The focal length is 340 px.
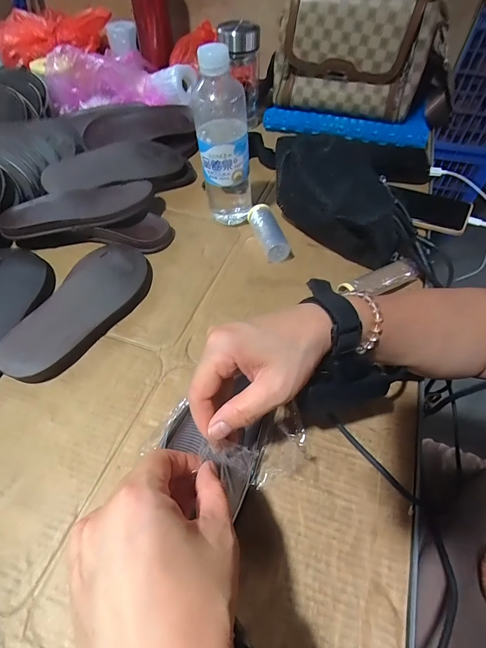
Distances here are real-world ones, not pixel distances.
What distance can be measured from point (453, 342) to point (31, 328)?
0.42 meters

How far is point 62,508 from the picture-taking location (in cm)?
28.4

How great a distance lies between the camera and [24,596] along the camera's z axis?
25.1 cm

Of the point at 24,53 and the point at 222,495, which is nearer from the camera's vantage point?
the point at 222,495

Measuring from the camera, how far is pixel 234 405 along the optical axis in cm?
23.7

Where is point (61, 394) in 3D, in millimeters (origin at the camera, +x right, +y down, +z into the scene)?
(-183, 71, 347)

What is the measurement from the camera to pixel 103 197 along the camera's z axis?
1.634 feet

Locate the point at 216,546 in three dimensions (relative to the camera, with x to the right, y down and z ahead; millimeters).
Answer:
(-13, 112, 173)

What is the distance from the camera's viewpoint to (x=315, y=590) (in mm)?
255

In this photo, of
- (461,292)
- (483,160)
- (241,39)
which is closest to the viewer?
(461,292)

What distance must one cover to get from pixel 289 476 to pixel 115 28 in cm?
94.8

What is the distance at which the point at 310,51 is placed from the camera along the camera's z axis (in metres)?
0.62

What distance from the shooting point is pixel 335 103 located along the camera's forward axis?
0.66 meters

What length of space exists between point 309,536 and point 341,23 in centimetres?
74.2

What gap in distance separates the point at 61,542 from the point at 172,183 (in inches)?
19.64

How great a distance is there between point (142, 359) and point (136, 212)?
23.6 centimetres

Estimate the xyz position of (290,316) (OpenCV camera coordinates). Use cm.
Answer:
(3.5, -0.6, 25.9)

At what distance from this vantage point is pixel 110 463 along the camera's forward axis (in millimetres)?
307

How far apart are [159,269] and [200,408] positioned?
0.26m

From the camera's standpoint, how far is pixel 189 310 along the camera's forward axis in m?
0.41

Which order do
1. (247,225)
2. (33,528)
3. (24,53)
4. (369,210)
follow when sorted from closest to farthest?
(33,528) → (369,210) → (247,225) → (24,53)

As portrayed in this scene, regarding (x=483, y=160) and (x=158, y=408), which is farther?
(x=483, y=160)

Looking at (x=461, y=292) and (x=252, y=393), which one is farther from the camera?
(x=461, y=292)
